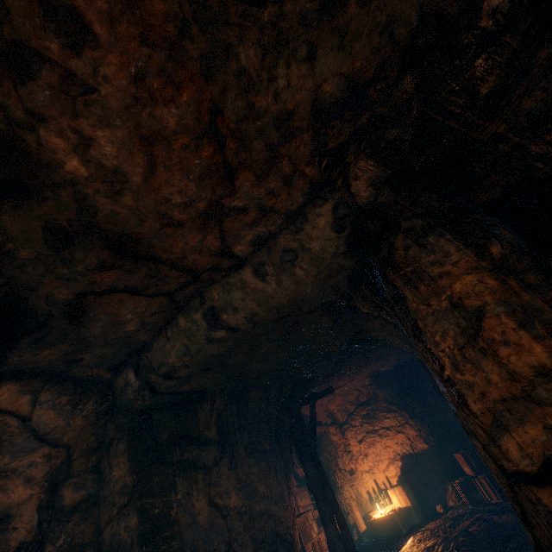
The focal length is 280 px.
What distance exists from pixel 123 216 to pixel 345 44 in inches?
116

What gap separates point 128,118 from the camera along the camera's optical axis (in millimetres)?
2531

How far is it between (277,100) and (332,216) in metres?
1.64

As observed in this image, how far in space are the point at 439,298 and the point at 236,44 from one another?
3035 millimetres

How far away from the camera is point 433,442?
9984mm

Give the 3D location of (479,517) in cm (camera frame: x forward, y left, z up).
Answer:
(686, -505, -599)

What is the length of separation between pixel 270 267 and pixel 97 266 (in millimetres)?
2366

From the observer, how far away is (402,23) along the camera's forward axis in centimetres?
264

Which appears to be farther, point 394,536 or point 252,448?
point 394,536

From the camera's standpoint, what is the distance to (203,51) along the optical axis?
2342mm

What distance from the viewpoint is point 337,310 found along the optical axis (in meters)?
5.53

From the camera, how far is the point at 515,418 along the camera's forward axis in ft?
7.27

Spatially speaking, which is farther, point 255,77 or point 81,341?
point 81,341

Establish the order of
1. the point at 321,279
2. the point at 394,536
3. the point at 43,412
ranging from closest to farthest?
the point at 321,279, the point at 43,412, the point at 394,536

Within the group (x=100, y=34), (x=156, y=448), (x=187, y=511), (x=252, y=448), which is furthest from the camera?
(x=252, y=448)

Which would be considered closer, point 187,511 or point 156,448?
point 187,511

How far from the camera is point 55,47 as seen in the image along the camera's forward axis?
80.7 inches

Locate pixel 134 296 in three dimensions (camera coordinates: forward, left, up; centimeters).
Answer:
(426, 218, -31)

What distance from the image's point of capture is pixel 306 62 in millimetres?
2629

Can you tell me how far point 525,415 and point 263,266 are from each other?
330cm

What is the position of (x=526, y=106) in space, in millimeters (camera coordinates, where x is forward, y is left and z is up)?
(2686, -2438, 1649)

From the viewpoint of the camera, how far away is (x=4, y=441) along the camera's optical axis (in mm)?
4273

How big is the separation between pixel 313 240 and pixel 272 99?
185cm
